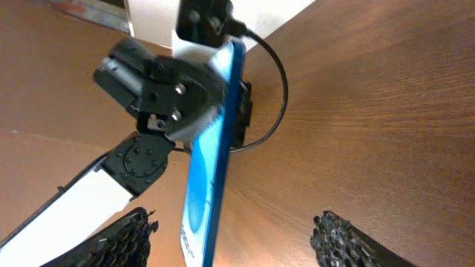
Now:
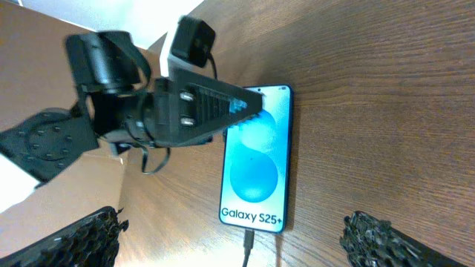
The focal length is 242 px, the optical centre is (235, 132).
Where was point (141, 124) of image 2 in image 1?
moved
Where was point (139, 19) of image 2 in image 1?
hidden
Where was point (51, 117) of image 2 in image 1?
moved
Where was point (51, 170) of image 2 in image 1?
moved
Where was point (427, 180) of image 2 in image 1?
out of view
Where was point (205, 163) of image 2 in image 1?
[291, 182]
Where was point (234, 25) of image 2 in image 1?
[325, 44]
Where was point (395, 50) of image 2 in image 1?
out of view
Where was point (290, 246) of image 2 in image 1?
out of view
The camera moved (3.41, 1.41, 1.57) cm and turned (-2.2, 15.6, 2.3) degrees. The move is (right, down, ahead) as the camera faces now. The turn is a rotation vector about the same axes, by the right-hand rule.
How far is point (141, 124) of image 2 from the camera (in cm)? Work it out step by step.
Same point in image 1: it moved, so can't triangulate
Depth by eye ≈ 24.8 cm
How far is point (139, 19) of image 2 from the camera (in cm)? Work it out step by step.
Same point in image 1: hidden, so can't triangulate
Depth by eye ≈ 68.0 cm
